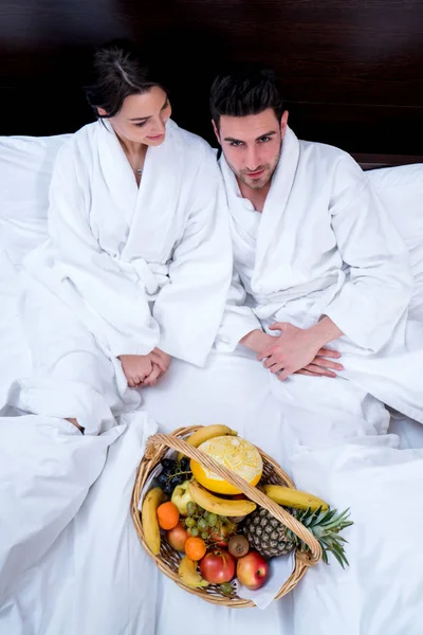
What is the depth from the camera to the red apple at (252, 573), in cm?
142.8
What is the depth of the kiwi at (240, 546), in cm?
145.4
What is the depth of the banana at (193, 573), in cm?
142.9
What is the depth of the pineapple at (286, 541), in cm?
141.7
